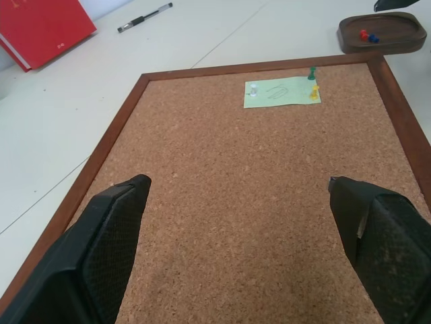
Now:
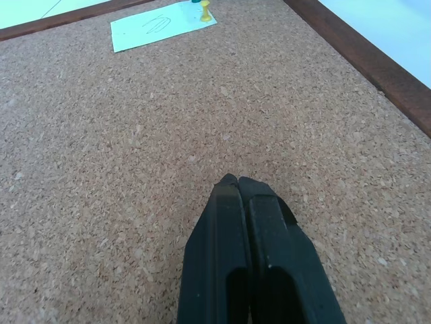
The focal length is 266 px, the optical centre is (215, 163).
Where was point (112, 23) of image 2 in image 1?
[246, 83]
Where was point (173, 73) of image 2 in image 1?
[278, 135]
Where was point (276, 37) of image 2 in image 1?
[361, 127]
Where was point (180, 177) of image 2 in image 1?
[263, 207]
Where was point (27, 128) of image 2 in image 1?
[183, 147]
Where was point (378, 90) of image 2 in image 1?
[421, 192]
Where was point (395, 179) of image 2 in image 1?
hidden
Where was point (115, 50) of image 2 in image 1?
[244, 106]
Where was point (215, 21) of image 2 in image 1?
[320, 101]
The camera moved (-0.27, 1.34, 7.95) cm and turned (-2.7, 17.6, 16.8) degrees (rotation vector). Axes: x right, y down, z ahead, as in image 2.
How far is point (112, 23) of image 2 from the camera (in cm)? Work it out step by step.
Same point in image 1: (246, 83)
Lens distortion: small
Without the rotation = (246, 83) rotated by (2.7, -17.6, -16.8) degrees = (137, 73)
Disparity in y = 73 - 23 = 50 px
Pixels from centre = 73 - 163 = -90 px
Depth = (focal length * move down - pixels from centre * move ahead) / disparity = (266 * 1.34 - (-90) * 7.95) / 50 = (356.44 - (-715.5)) / 50 = 1071.94 / 50 = 21.4 cm
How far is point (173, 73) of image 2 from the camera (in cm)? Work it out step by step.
Same point in image 1: (278, 135)
Lens distortion: small
Without the rotation = (278, 135) rotated by (2.7, -17.6, -16.8) degrees = (184, 118)
Disparity in y = 118 - 73 = 45 px
Pixels from centre = 118 - 163 = -45 px
Depth = (focal length * move down - pixels from centre * move ahead) / disparity = (266 * 1.34 - (-45) * 7.95) / 45 = (356.44 - (-357.75)) / 45 = 714.19 / 45 = 15.9 cm
